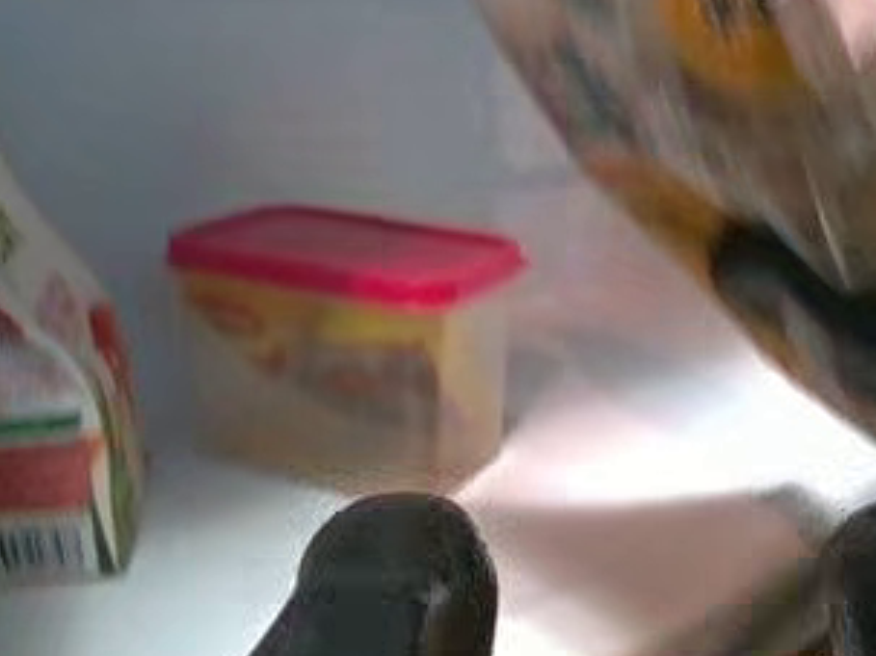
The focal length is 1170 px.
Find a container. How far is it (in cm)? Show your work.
Position in the image: (345, 330)
Edges: (187, 329), (505, 372)
Span in pixels = sqrt((505 - 187)^2 + (372 - 329)^2) = 321 px
Physical span ≈ 9.1 cm
Distance = focal length * physical span / span in pixels = 1170 * 9.1 / 321 = 33.2 cm
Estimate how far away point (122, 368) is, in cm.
30.4
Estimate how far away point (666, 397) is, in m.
0.41
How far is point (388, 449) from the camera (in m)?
0.33
